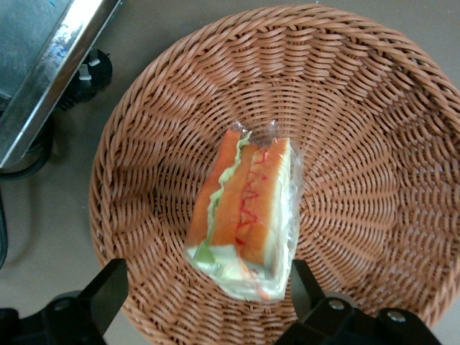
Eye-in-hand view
Prompt: Under 9 centimeters from my fingertips to the basket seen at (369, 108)? Reply YES or NO.
Response: NO.

